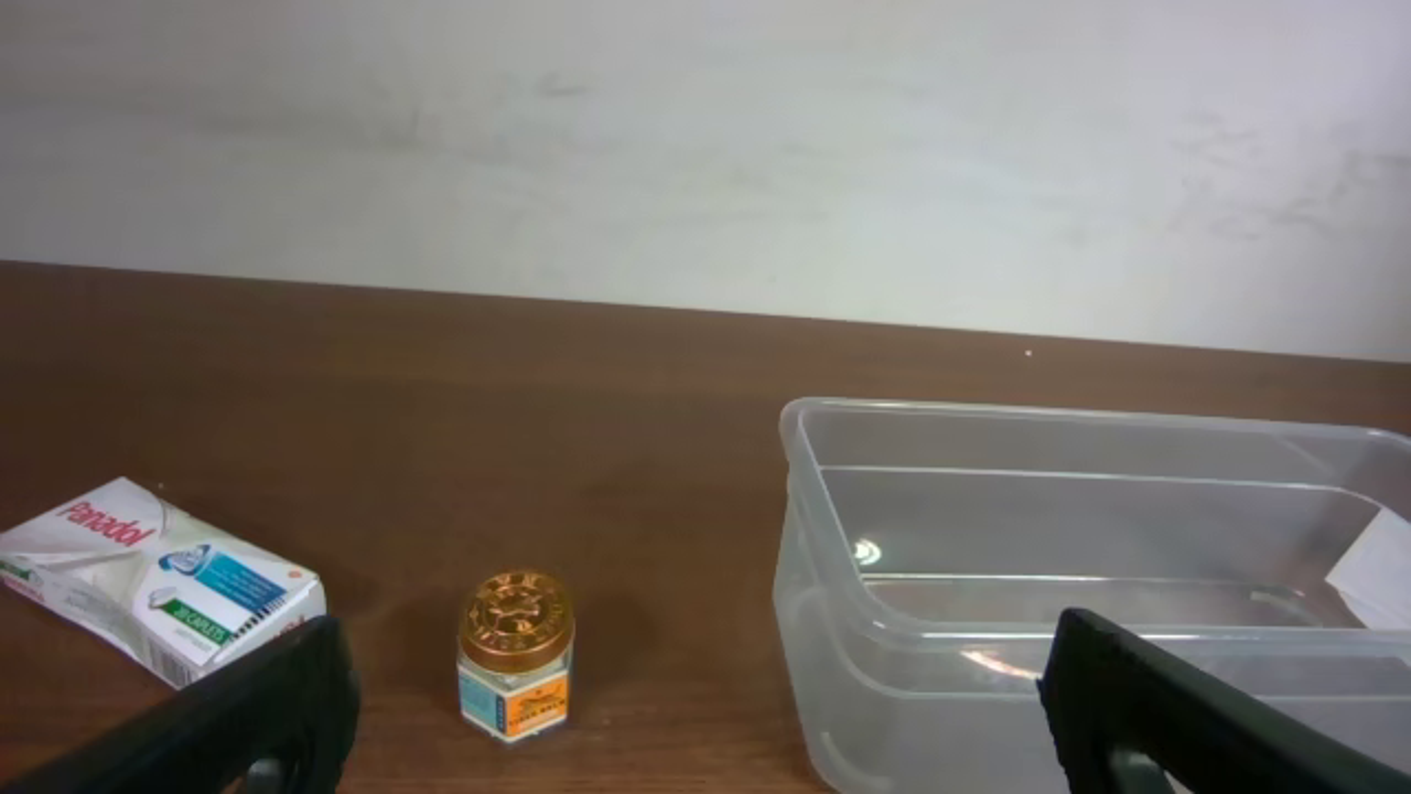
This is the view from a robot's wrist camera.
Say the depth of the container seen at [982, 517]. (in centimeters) 34.9 centimeters
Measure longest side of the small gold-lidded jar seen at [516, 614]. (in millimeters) 61 millimeters
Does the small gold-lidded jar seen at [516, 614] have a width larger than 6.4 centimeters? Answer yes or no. no
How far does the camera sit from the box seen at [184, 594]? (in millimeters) 259 millimeters
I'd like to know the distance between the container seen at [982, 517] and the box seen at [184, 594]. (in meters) 0.337 meters
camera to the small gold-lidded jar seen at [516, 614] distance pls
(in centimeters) 24.9 centimeters
